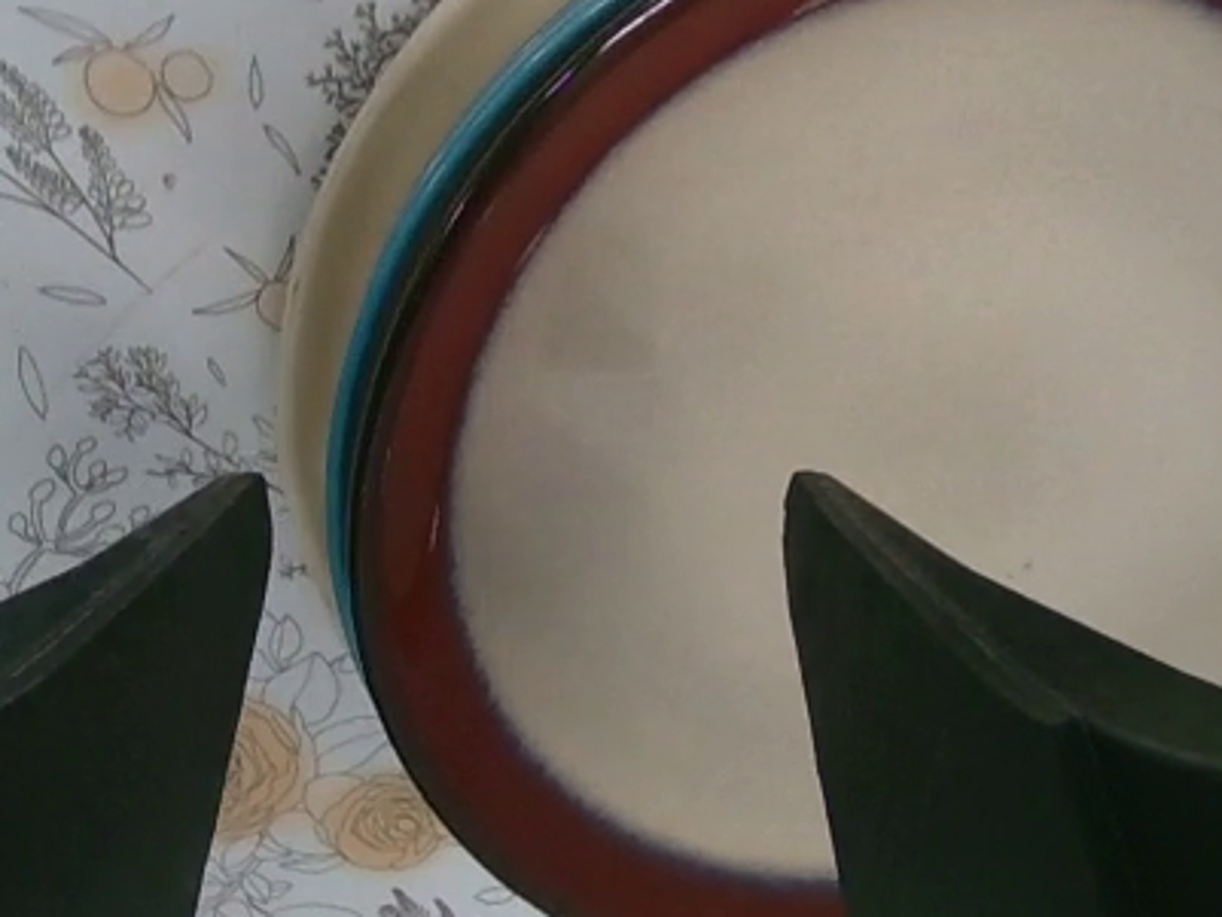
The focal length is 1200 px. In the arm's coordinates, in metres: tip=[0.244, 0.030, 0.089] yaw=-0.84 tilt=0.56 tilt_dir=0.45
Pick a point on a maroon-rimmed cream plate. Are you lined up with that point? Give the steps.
Maroon-rimmed cream plate: pixel (1052, 202)
Where the gripper would land: (485, 391)
Error right in the picture ≈ 0.091 m
Error up in the picture ≈ 0.026 m
Picture right, in the arm's axes = (cos(yaw), sin(yaw)) = (cos(-0.84), sin(-0.84)) = (0.667, -0.745)
Picture up, in the arm's axes = (-sin(yaw), cos(yaw)) = (0.745, 0.667)
Move = error right · picture right + error up · picture up = 0.091 · (0.667, -0.745) + 0.026 · (0.745, 0.667) = (0.080, -0.050) m
Target = tip + move = (0.244, 0.030) + (0.080, -0.050) = (0.324, -0.020) m
Distance to move = √(0.080² + (-0.050)²) = 0.094 m
Lined up (within 0.02 m)? 0.094 ≥ 0.02, so no
